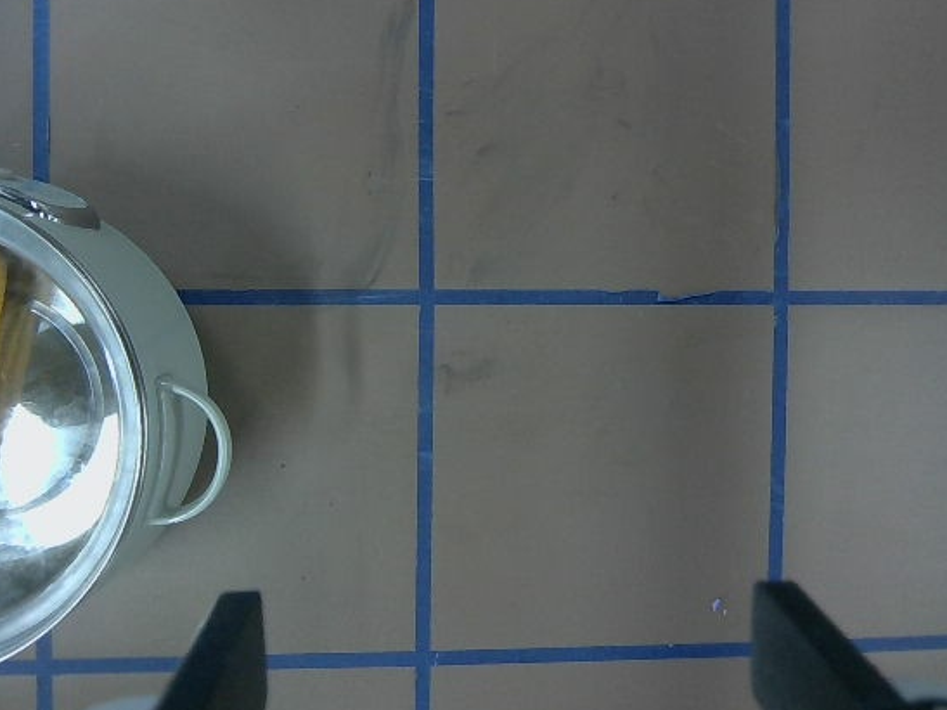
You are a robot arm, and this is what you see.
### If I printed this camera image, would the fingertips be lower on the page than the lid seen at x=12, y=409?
Yes.

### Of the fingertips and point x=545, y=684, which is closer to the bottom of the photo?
Point x=545, y=684.

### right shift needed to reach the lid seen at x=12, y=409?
No.

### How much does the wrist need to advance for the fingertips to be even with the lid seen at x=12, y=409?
About 11.8 in.

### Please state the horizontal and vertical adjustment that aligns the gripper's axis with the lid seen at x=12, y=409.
Left 10.2 in and down 1.1 in.

